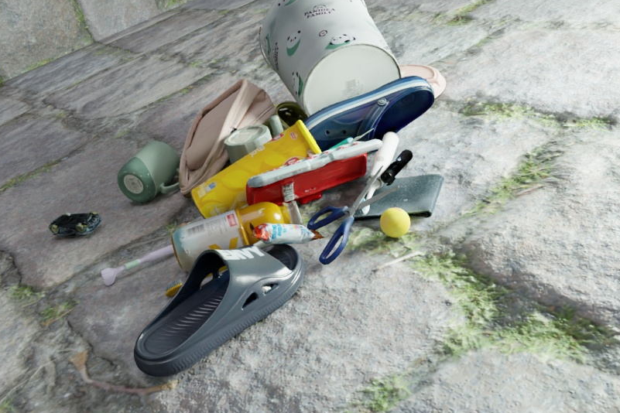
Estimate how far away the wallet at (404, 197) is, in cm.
103.9
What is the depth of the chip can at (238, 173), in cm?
113.8
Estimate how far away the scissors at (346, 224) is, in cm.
99.0
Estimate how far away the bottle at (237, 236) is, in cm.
103.8
